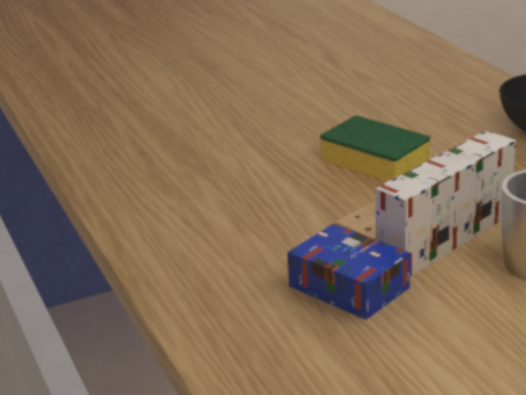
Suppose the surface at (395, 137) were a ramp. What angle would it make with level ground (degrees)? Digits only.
0
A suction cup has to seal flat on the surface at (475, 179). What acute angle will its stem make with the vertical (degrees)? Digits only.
90
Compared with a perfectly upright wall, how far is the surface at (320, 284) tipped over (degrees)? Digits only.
0
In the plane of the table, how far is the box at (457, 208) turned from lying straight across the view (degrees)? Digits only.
43
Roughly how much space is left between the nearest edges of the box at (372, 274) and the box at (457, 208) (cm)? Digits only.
0.9
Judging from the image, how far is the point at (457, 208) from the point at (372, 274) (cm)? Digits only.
14.5
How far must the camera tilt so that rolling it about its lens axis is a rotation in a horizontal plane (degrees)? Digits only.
62
